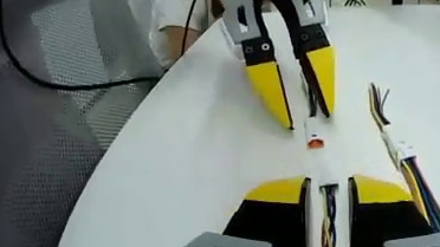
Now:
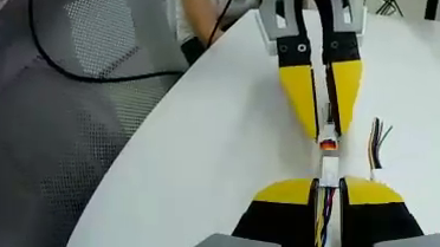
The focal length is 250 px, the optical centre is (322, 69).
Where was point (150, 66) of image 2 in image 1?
[123, 73]
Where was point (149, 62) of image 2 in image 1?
[121, 69]
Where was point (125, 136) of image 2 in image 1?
[103, 149]
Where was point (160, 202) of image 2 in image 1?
[145, 209]
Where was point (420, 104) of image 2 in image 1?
[408, 71]
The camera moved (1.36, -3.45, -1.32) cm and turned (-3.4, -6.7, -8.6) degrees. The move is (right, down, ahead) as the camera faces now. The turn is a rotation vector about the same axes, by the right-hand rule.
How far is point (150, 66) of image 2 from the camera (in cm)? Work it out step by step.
Same point in image 1: (123, 73)
Lens distortion: too large to triangulate
Estimated depth ~ 24.5 cm
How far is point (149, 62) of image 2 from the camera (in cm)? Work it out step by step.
Same point in image 1: (121, 69)
Lens distortion: too large to triangulate
Estimated depth ~ 24.5 cm
